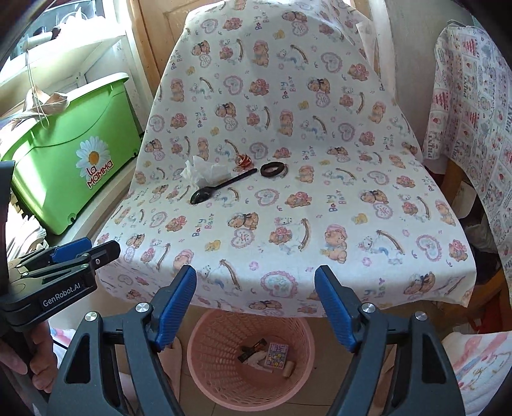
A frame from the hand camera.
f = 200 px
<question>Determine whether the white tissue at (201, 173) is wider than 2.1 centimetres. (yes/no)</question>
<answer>yes</answer>
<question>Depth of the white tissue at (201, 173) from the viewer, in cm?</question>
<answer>28.3 centimetres</answer>
